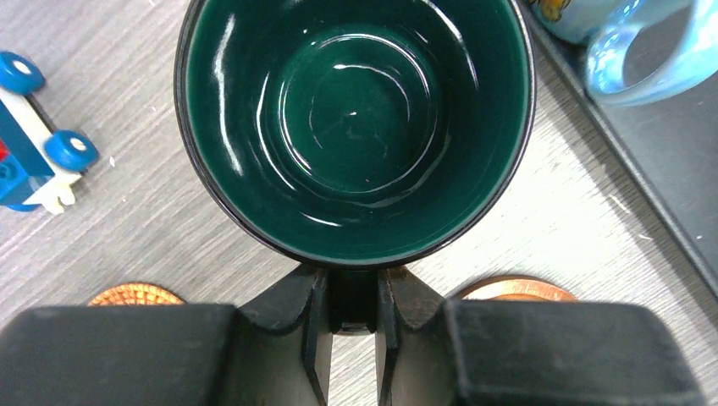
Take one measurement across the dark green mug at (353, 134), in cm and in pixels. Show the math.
Actual size ≈ 9.0 cm
Edge pixels: (182, 134), (528, 134)
Size in the image = 528 - 182 = 346 px
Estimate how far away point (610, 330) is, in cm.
3.4
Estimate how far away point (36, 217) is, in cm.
26.5
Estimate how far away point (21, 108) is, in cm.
24.1
